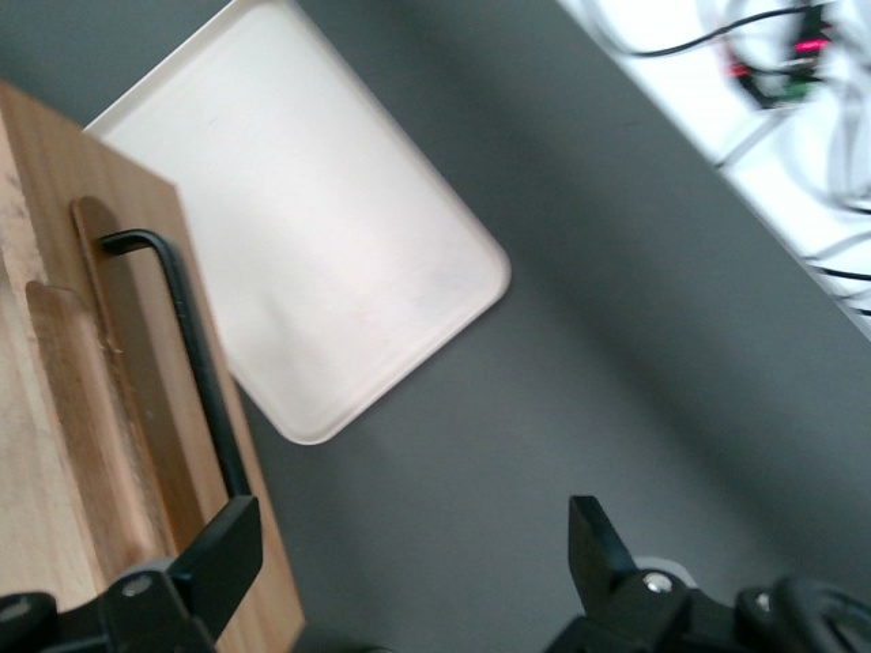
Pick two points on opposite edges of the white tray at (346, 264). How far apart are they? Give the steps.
True span ≈ 39.4 cm
Edges: (162, 64), (413, 368)
Apparent span = √((413 − 162)² + (368 − 64)²) = 394 px
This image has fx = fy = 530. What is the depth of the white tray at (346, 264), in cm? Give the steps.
Distance = focal length × true span ÷ apparent span = 530 × 39.4 ÷ 394 = 53.0 cm
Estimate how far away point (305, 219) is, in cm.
51.6
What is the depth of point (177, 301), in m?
0.231
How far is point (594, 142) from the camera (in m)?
0.508
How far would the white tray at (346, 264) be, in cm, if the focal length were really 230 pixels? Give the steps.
Distance = focal length × true span ÷ apparent span = 230 × 39.4 ÷ 394 = 23.0 cm
